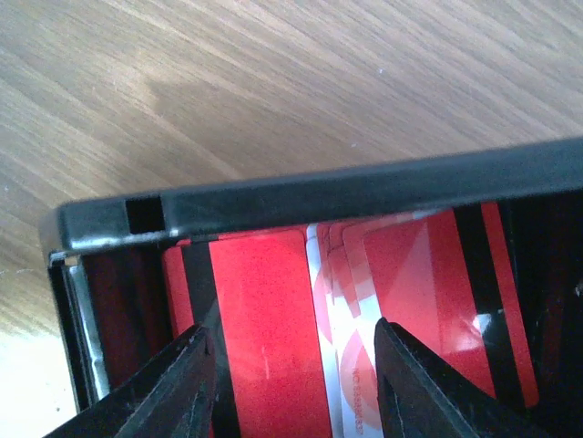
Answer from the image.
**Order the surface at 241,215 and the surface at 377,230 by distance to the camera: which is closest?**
The surface at 241,215 is nearer.

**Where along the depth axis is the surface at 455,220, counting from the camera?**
It's roughly 132 mm from the lens.

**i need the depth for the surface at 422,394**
The camera is 68 mm from the surface at 422,394.

